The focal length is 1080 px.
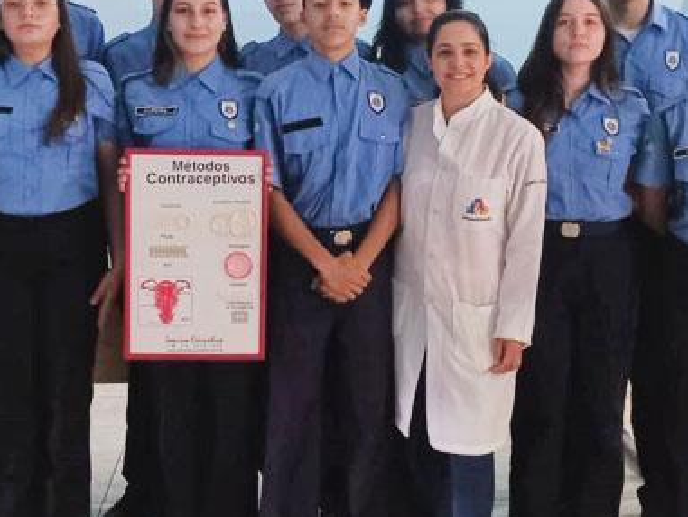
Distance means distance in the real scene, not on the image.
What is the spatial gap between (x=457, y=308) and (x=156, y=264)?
0.77 m

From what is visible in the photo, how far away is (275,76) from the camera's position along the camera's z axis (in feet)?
9.05

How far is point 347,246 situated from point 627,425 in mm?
2267

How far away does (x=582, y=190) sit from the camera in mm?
2713

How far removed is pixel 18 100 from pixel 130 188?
0.35 m

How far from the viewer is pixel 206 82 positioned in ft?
9.08

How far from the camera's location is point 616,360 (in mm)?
2807

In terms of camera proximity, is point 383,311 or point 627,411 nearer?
point 383,311

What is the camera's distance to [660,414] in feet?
9.40

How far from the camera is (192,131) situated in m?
2.77

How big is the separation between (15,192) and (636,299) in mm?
1600

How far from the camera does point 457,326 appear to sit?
258cm

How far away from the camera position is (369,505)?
2.88 metres

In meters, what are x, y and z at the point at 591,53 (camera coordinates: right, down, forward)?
(0.63, -0.52, 2.70)

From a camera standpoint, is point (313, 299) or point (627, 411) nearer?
point (313, 299)

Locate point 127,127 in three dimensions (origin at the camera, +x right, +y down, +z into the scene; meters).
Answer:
(-0.57, -0.35, 2.83)

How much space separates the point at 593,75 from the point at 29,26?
1.43 m

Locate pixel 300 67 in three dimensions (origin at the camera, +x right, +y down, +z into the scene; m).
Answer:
(-0.11, -0.49, 2.75)

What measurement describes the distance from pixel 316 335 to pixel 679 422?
97 centimetres

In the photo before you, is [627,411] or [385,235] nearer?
[385,235]

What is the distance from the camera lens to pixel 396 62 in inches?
125
